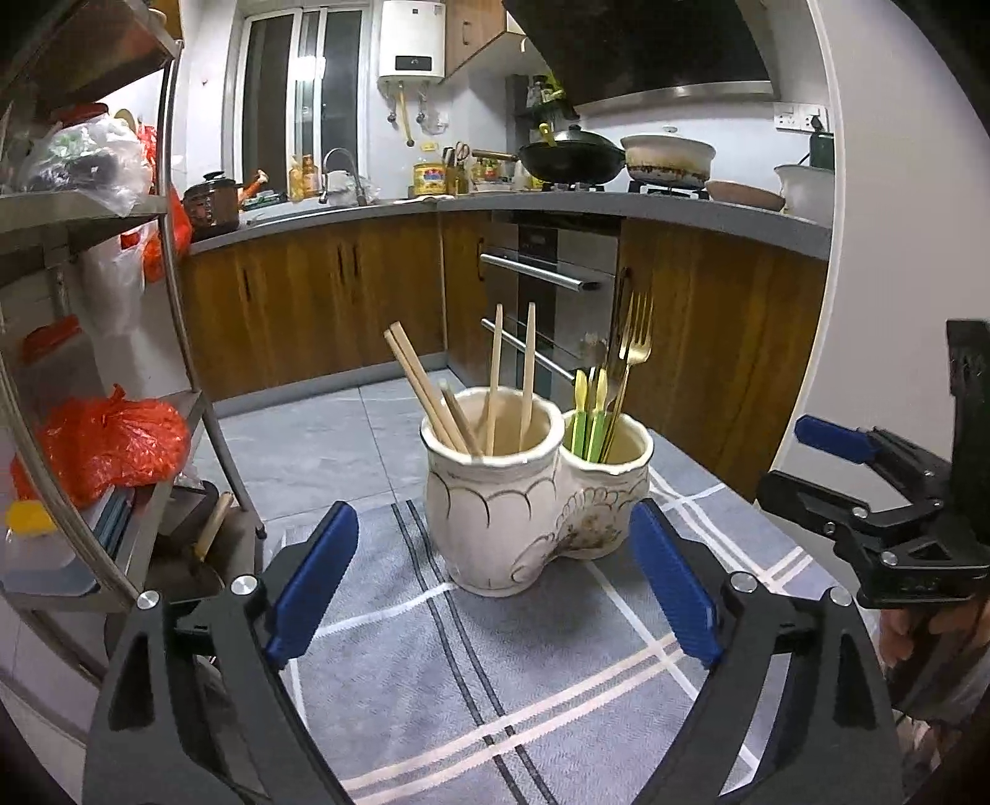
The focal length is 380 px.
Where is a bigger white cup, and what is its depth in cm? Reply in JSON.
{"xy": [493, 509], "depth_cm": 20.3}
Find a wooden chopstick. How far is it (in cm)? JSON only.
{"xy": [531, 365], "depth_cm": 24.2}
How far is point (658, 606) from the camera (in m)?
0.239
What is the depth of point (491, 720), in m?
0.171
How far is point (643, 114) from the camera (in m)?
0.988
